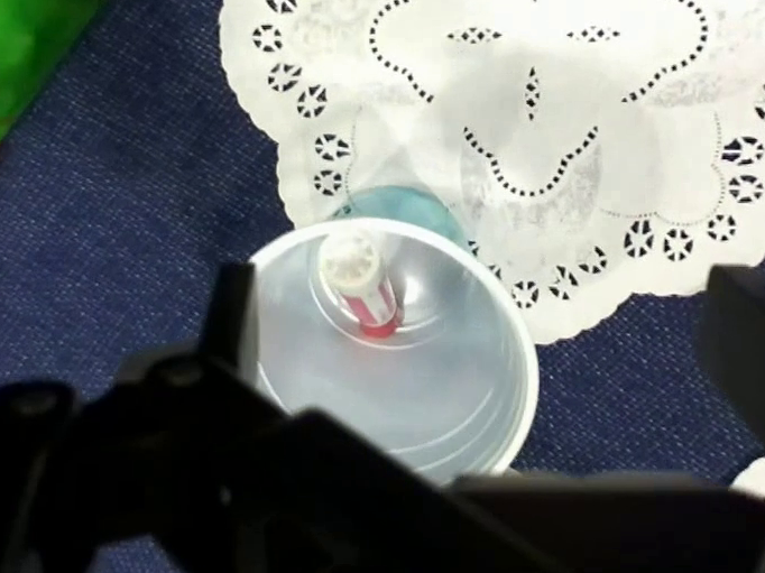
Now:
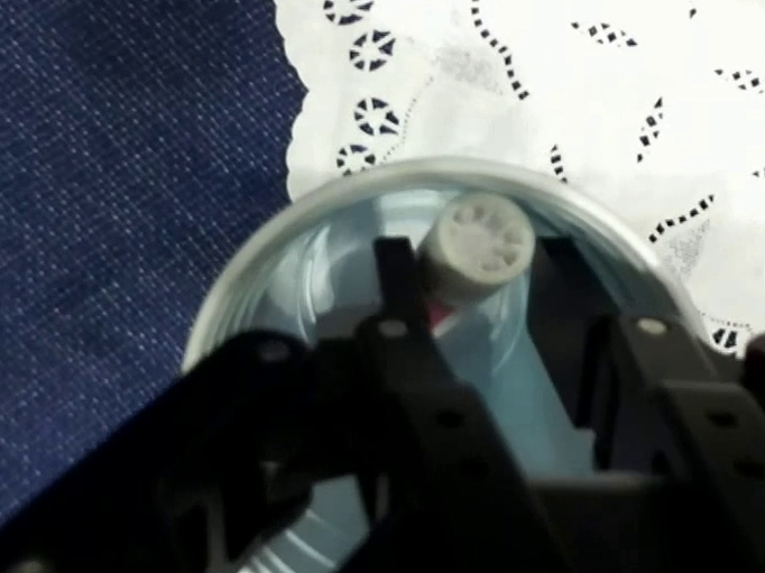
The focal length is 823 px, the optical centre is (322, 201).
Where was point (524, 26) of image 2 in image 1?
[413, 49]
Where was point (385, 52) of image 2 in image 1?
[321, 99]
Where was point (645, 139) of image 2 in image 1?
[530, 101]
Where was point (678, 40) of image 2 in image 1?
[531, 21]
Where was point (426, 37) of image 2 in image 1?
[347, 80]
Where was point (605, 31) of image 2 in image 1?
[474, 33]
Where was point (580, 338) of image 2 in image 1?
on the gripper
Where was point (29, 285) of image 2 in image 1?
[141, 330]
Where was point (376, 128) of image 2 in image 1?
[334, 154]
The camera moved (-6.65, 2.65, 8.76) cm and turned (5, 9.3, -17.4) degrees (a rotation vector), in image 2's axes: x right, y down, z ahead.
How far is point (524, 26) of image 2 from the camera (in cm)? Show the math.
Same point in image 1: (413, 49)
Lens distortion: small
Without the rotation = (413, 49) rotated by (-5, -9.3, 17.4) degrees = (310, 136)
Shift in x = 310 - 524 = -214 px
Pixels from centre = 310 - 322 = -12 px
Depth = (focal length × move right - pixels from centre × move ahead) / shift = (823 × (-6.65) - (-12) × 8.76) / (-214) = (-5472.95 - (-105.12)) / (-214) = -5367.83 / (-214) = 25.1 cm
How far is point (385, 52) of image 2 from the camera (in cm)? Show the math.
Same point in image 1: (321, 99)
Lens distortion: small
Without the rotation = (321, 99) rotated by (-5, -9.3, 17.4) degrees = (209, 154)
Shift in x = 209 - 385 = -176 px
Pixels from centre = 209 - 322 = -113 px
Depth = (focal length × move right - pixels from centre × move ahead) / shift = (823 × (-6.65) - (-113) × 8.76) / (-176) = (-5472.95 - (-989.88)) / (-176) = -4483.07 / (-176) = 25.5 cm
